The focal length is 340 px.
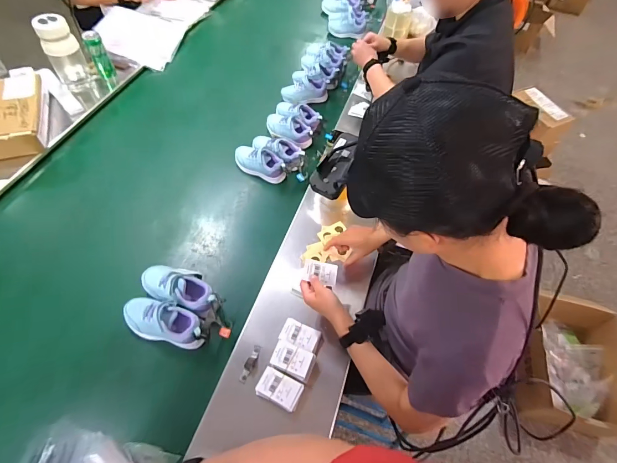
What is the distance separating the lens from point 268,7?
5.163 ft

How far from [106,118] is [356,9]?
1.08 metres

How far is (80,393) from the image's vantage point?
2.548 ft

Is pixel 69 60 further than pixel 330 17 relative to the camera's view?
No

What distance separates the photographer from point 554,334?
1350 mm

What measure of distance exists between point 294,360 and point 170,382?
0.910ft

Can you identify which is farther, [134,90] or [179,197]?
[134,90]

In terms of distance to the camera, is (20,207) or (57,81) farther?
(57,81)

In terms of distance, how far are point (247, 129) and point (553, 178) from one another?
159.1 cm

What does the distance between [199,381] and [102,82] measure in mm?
1027

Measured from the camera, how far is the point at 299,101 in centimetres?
109.5

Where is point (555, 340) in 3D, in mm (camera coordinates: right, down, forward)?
(966, 427, 1324)

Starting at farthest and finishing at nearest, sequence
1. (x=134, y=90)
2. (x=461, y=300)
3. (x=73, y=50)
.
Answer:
(x=134, y=90) → (x=73, y=50) → (x=461, y=300)

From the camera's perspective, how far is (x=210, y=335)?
736 millimetres

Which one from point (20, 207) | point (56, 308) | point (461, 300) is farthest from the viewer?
point (20, 207)

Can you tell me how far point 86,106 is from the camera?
109.3cm

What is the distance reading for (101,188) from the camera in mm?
961

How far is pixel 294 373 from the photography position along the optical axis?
664mm

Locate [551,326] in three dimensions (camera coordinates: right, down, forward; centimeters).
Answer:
(98.3, 38.4, 137.1)

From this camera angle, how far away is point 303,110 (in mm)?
1093

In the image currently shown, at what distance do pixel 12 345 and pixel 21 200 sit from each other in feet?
1.22

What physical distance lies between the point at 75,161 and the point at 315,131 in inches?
28.13

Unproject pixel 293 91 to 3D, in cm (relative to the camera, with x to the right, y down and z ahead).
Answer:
(-5.2, -47.6, 115.3)
